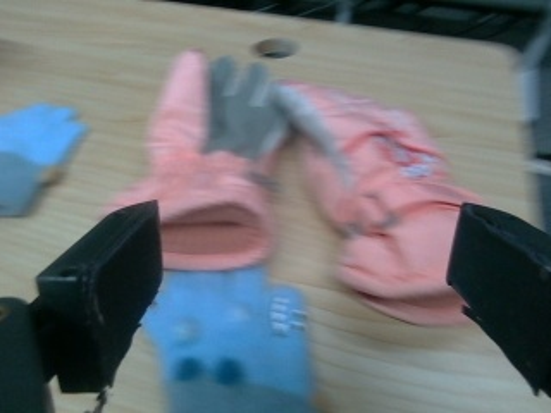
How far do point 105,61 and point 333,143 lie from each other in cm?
30.7

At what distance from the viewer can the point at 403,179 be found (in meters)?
0.212

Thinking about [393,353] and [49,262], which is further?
[49,262]

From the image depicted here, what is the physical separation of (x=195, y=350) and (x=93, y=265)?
5.42 inches

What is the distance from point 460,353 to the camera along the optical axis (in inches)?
7.65

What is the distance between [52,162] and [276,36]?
0.937 ft

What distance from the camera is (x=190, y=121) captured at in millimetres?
256

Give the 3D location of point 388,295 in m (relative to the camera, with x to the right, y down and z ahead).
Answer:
(0.054, 0.043, 0.181)

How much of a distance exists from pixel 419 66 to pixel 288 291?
30.0 centimetres

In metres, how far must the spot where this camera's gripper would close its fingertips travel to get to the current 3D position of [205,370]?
0.105

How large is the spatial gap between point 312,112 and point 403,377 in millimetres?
164

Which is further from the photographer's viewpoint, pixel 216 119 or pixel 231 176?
pixel 216 119

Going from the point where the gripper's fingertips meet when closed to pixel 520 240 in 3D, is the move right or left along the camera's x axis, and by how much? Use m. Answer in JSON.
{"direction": "right", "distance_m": 0.042}

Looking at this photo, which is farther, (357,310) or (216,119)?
(216,119)

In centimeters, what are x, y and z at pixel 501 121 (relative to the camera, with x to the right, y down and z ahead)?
(19.7, -7.4, 32.8)

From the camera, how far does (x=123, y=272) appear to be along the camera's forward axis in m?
0.073

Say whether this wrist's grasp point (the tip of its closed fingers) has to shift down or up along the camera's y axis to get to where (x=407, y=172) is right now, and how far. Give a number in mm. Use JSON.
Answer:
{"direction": "up", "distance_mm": 26}

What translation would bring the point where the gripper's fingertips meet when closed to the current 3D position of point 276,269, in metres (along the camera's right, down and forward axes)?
(-0.006, 0.032, 0.115)

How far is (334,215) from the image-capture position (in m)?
0.232

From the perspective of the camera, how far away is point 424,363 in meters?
0.191

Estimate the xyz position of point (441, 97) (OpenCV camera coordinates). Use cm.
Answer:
(15.5, -10.3, 35.2)

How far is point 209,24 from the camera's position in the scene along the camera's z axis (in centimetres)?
46.3

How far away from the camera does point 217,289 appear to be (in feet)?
0.690

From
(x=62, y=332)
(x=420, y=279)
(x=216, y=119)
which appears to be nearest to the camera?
(x=62, y=332)

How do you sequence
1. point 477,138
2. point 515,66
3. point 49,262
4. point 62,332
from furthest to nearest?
1. point 515,66
2. point 477,138
3. point 49,262
4. point 62,332

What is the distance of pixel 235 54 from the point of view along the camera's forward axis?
41.2 cm

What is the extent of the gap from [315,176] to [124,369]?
0.521 feet
